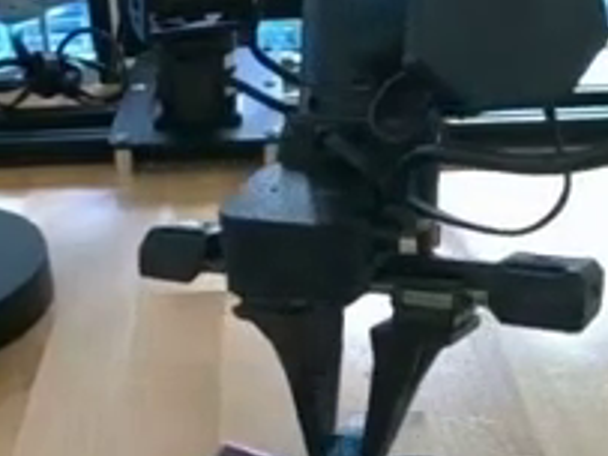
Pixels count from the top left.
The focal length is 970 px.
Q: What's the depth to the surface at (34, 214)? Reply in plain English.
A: Estimated at 660 millimetres.
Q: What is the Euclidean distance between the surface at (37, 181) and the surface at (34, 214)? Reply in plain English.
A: It comes to 55 millimetres.
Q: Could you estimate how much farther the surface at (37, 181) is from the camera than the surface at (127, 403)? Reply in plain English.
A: Depth difference is 242 millimetres.
